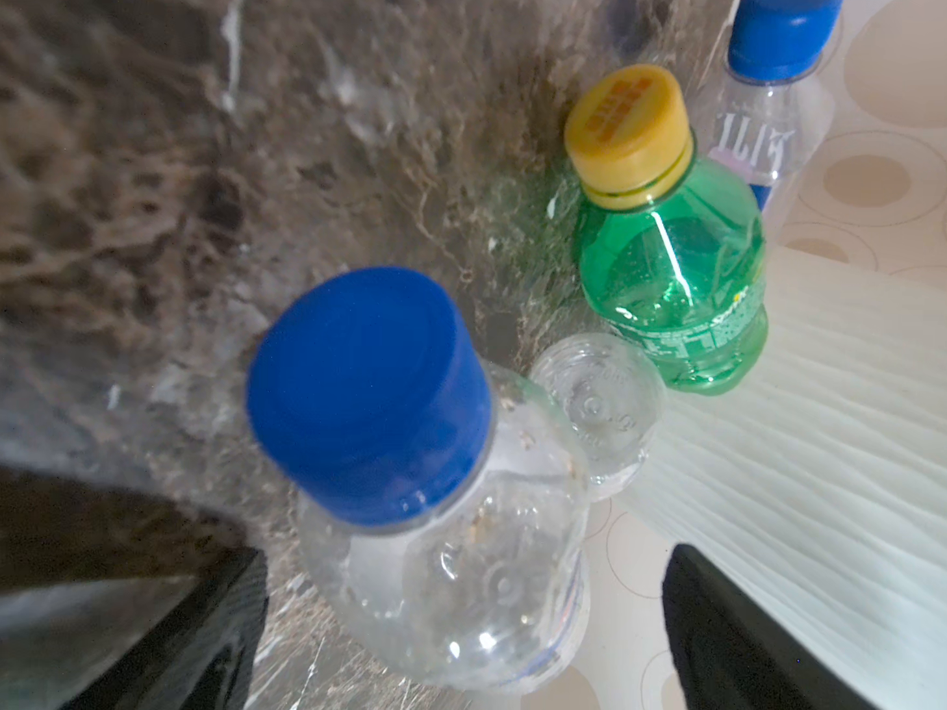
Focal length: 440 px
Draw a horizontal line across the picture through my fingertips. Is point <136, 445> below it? No.
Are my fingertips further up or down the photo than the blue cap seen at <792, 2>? In the photo, the fingertips appear further down.
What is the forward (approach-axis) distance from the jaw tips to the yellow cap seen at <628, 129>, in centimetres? 5.6 centimetres along the approach axis.
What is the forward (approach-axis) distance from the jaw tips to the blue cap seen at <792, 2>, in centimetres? 11.1 centimetres along the approach axis.
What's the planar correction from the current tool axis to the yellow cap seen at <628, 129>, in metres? You'd move 0.043 metres to the right and 0.079 metres up.
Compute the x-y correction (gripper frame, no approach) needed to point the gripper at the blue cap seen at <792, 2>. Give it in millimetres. Aligning the claw with the blue cap seen at <792, 2> in gripper coordinates takes 113 millimetres to the right and 111 millimetres up.
